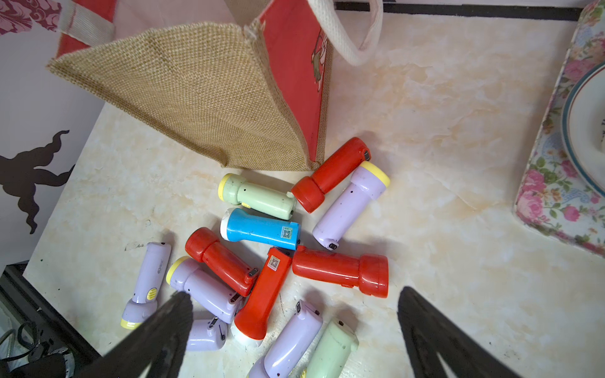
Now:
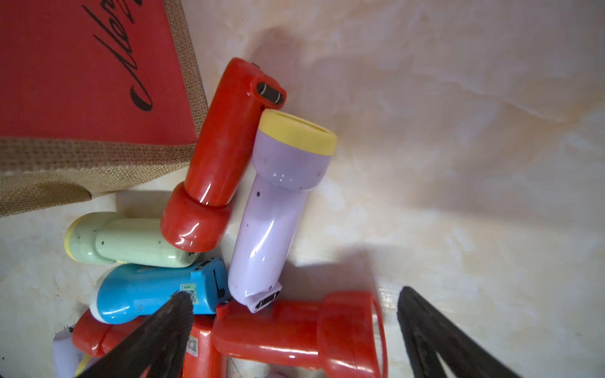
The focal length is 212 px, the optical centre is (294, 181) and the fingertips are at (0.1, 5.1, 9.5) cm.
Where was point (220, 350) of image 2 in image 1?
[293, 268]
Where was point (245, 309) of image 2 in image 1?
[320, 246]
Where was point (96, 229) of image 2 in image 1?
[241, 182]
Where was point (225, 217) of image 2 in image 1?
[322, 199]
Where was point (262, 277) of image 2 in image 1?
[337, 231]
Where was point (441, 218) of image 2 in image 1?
[424, 234]
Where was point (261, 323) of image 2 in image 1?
[323, 258]
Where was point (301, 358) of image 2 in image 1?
[344, 279]
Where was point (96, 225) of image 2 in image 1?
[241, 180]
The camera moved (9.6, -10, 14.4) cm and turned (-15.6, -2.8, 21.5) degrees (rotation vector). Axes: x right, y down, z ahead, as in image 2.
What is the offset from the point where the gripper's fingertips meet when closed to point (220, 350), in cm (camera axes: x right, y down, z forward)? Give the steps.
In image 1: (293, 268)
Lens distortion: small
Without the rotation = (293, 268) rotated by (15.6, 2.8, -21.5) degrees = (323, 200)
Disparity in y = 200 − 350 = -150 px
Pixels from centre = 200 − 181 = 19 px
Depth = (focal length × move down − pixels from centre × move ahead) ÷ disparity = (212 × (-10) − 19 × 14.4) ÷ (-150) = (-2120 − 273.6) ÷ (-150) = -2393.6 ÷ (-150) = 16.0 cm
Right of the camera ≈ -5.6 cm
Down from the camera ≈ 11.9 cm
From the fingertips = (right, down, depth) − fingertips = (-5.6, 11.9, 16.0) − (0.1, 5.1, 9.5) = (-5.7, 6.8, 6.5) cm
Between the fingers? no
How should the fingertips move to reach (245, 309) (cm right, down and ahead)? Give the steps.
In image 1: (320, 246)
Lens distortion: small
Without the rotation = (320, 246) rotated by (15.6, 2.8, -21.5) degrees = (340, 173)
Disparity in y = 173 − 309 = -136 px
Pixels from centre = 173 − 181 = -8 px
Depth = (focal length × move down − pixels from centre × move ahead) ÷ disparity = (212 × (-10) − (-8) × 14.4) ÷ (-136) = (-2120 − (-115.2)) ÷ (-136) = -2004.8 ÷ (-136) = 14.7 cm
Right of the camera ≈ -3.4 cm
Down from the camera ≈ 8.2 cm
From the fingertips = (right, down, depth) − fingertips = (-3.4, 8.2, 14.7) − (0.1, 5.1, 9.5) = (-3.5, 3.1, 5.2) cm
Between the fingers? no
